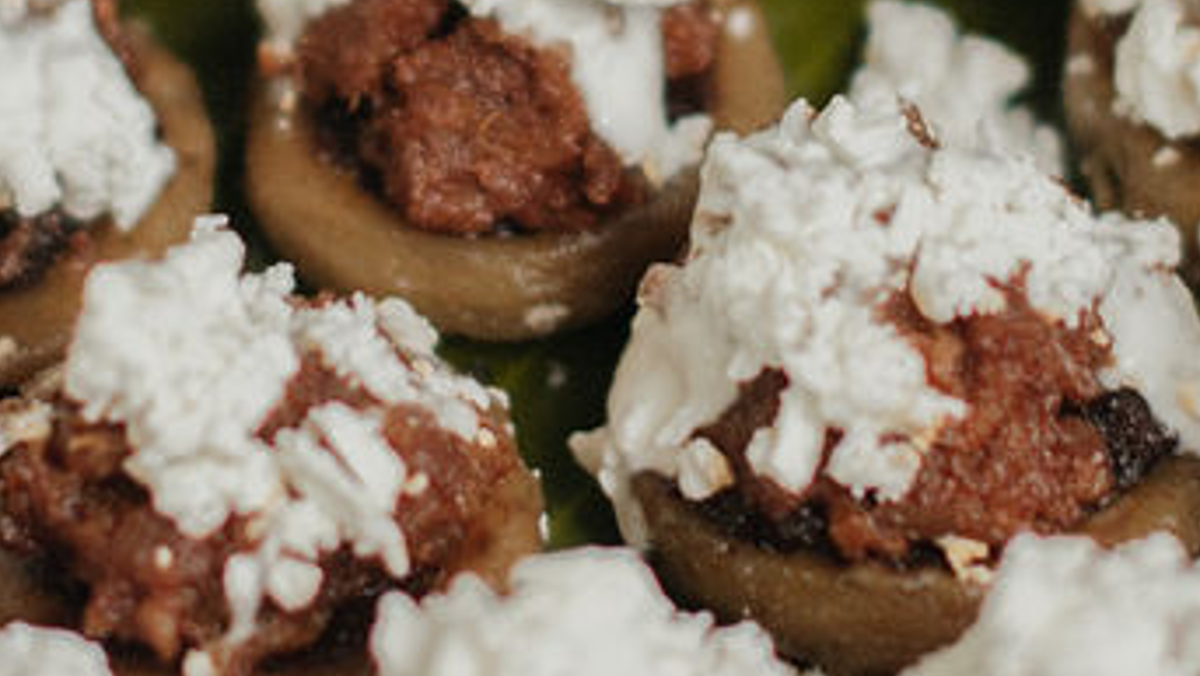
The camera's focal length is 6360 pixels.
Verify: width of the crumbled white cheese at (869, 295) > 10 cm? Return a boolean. False
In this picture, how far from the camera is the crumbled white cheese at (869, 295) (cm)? 47.4 cm
